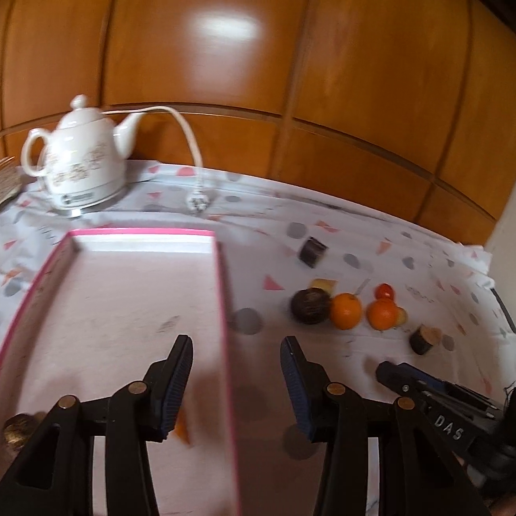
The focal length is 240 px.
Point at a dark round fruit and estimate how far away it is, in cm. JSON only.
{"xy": [311, 303], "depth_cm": 22.9}
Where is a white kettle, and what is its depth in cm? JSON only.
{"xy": [88, 149], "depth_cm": 27.5}
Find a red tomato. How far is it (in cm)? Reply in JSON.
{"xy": [384, 291], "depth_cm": 27.8}
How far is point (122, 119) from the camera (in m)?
0.38
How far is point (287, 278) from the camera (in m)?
0.28
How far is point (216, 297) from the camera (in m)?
0.23
